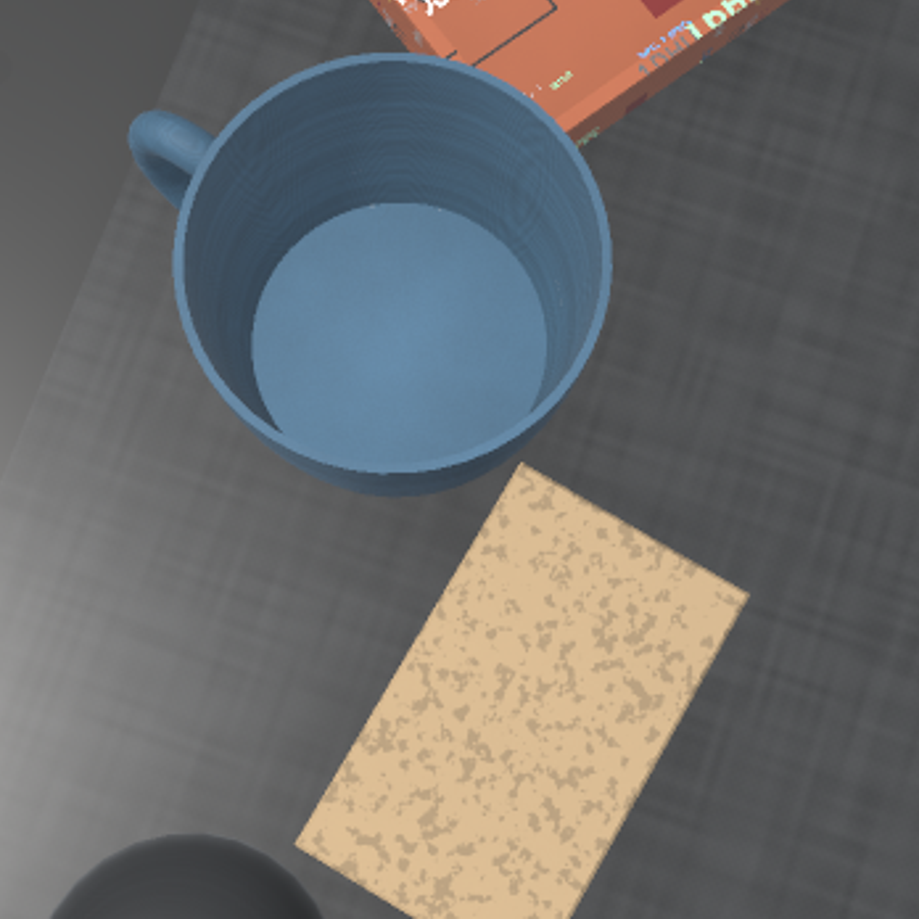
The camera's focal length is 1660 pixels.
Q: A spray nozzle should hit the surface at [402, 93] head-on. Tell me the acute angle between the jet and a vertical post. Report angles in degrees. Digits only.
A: 88
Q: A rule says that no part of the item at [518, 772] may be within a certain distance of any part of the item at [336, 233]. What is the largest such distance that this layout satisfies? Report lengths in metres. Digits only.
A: 0.004
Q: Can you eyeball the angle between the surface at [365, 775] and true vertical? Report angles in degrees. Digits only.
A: 90
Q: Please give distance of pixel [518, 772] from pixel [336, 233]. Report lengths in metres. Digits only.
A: 0.155
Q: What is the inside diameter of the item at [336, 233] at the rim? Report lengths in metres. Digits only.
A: 0.087
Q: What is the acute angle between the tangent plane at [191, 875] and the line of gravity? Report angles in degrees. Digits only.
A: 39
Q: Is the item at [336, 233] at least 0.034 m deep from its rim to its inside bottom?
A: yes
